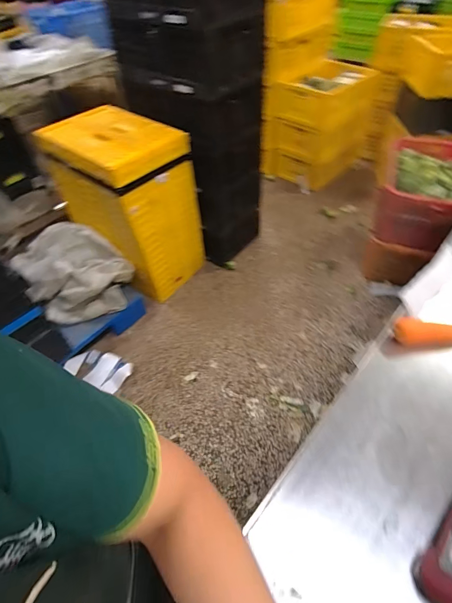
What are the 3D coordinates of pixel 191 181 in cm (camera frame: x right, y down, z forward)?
(-16.2, -56.8, 163.7)

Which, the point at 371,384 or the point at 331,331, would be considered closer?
the point at 371,384

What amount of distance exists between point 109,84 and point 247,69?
121.7 centimetres

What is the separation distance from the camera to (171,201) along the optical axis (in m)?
1.596

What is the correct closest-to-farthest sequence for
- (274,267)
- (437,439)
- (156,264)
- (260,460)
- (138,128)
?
(437,439)
(260,460)
(138,128)
(156,264)
(274,267)

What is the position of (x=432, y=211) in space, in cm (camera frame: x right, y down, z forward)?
(95.6, -41.5, 159.8)

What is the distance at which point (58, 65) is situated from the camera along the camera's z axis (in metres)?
1.880

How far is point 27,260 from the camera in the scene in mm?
1716

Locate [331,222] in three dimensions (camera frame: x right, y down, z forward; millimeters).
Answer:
(692, -519, 2266)

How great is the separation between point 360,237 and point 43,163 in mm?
2143

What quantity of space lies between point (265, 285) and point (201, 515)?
1.671 m

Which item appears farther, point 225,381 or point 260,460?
point 225,381

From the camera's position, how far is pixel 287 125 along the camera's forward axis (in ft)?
7.860

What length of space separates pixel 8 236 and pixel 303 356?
1.837 m

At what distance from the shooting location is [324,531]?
501 mm

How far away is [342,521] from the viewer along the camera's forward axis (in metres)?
0.514

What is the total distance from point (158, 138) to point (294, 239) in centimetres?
107.3

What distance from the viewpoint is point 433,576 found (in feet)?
1.469

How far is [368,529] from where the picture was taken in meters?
0.508

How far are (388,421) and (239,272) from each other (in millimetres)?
1453

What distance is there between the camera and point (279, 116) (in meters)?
2.371

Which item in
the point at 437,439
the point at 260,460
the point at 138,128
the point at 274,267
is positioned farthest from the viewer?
the point at 274,267

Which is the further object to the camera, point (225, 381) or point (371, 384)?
point (225, 381)
